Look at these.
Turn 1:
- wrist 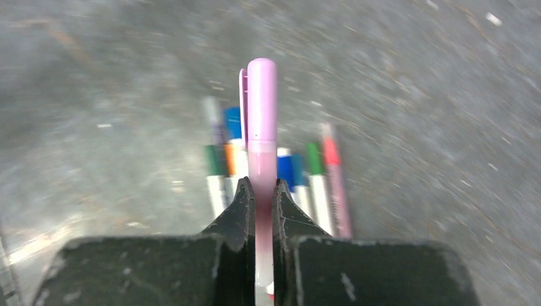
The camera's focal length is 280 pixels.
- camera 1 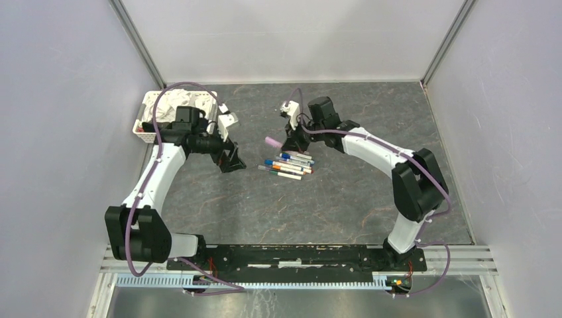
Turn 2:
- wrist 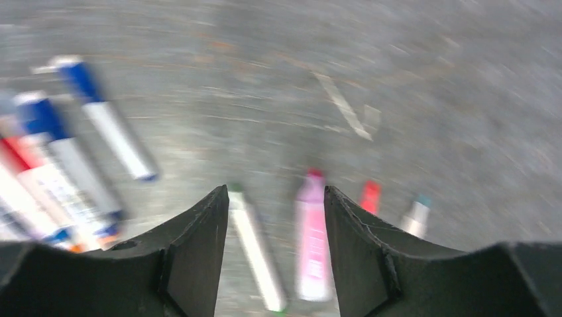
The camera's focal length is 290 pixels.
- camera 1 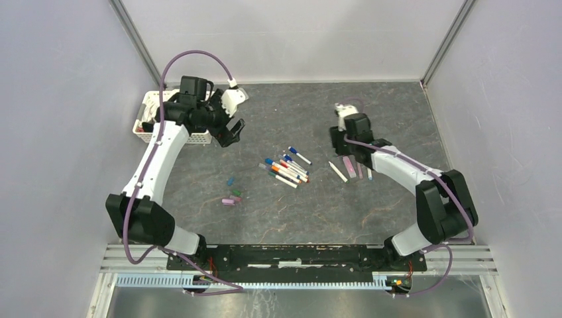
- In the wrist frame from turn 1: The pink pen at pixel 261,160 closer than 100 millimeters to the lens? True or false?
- False.
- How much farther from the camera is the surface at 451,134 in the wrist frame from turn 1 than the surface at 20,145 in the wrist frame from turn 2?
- 33 millimeters.
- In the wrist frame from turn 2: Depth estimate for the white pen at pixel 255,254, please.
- 226 millimeters.
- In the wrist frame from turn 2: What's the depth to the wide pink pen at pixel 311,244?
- 219 millimeters.
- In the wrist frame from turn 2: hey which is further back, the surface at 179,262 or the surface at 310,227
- The surface at 310,227.
